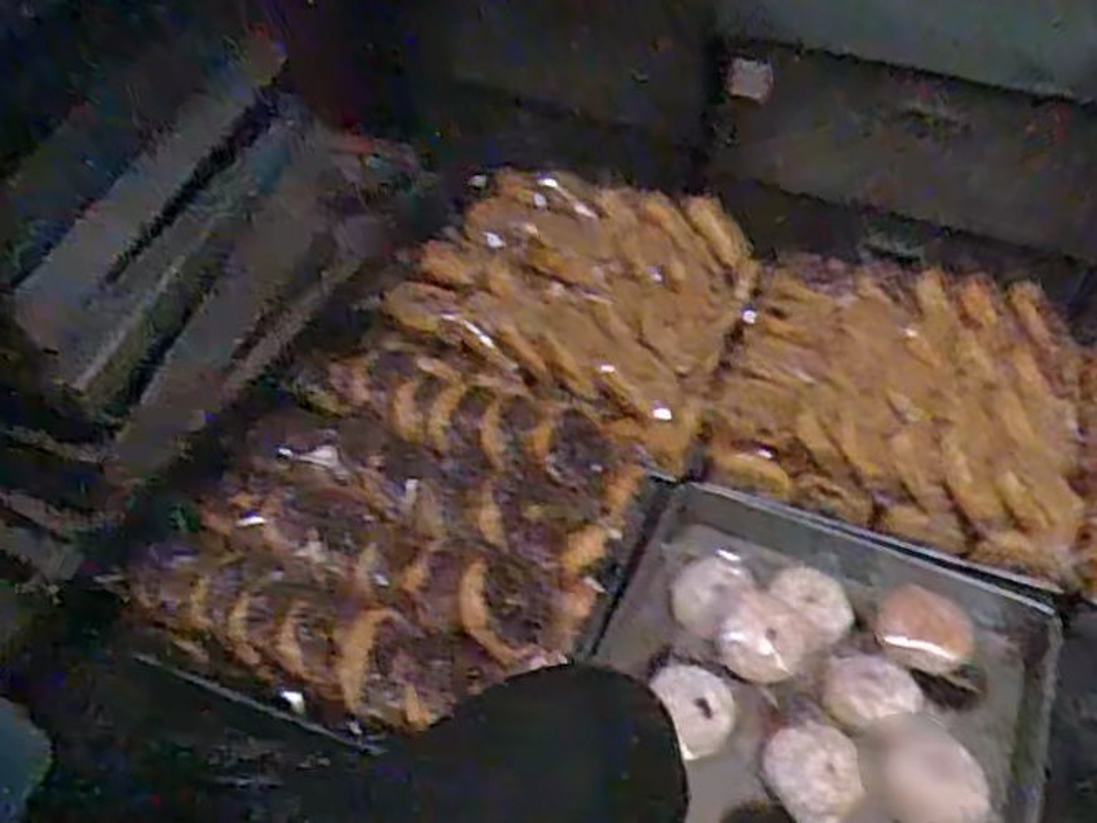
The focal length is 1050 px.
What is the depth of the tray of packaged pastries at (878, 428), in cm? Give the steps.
Edges: (715, 383), (1096, 504)
Actual size ≈ 46.5 cm
Size in pixels = √((1096 - 715)² + (504 - 383)²) = 400 px
Distance = focal length × actual size / size in pixels = 1050 × 46.5 / 400 = 122.1 cm
